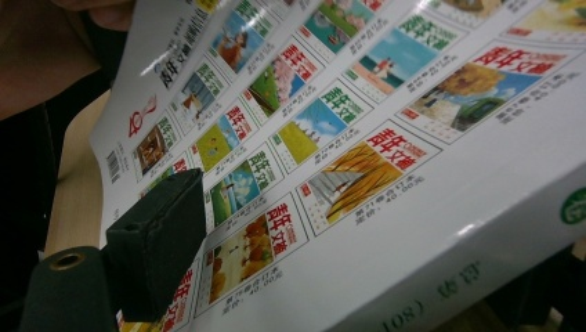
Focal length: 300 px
<question>Please report the distance between the lens and the point at (87,127). (in cm)</question>
<answer>27.4 centimetres.</answer>
<question>Please compute the straight-line distance between the point at (501,260) and the point at (127,274). (in cm)</question>
<answer>8.2 centimetres.</answer>
<question>What's the depth of the point at (127,274) in this frame? (in cm)</question>
<answer>6.6 centimetres.</answer>
